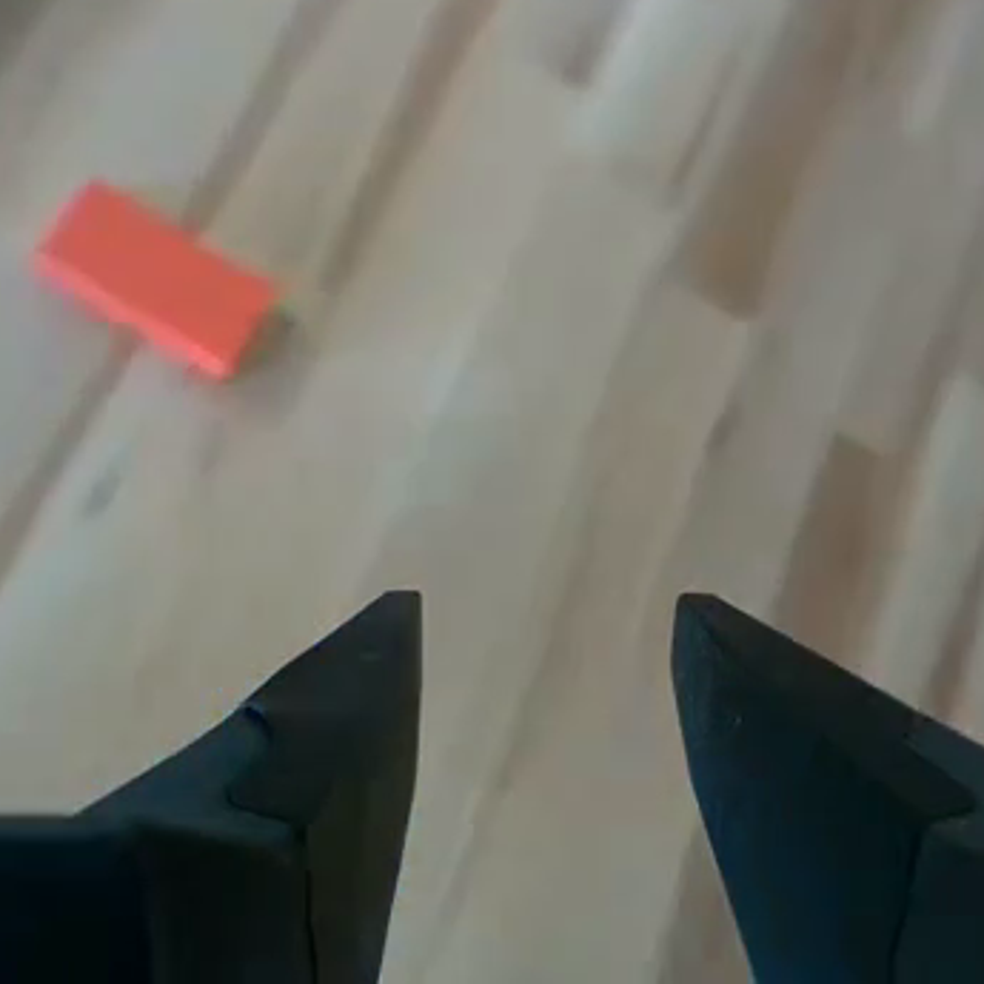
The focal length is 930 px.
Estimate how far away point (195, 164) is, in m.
0.284
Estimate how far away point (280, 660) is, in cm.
27.1
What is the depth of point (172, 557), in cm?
26.5
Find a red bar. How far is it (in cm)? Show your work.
Pixel: (155, 280)
Opposite edges: (58, 220), (250, 339)
Apparent size = sqrt((250 - 58)^2 + (339 - 220)^2) = 226 px
Actual size ≈ 6.1 cm
Depth = focal length * actual size / apparent size = 930 * 6.1 / 226 = 25.1 cm
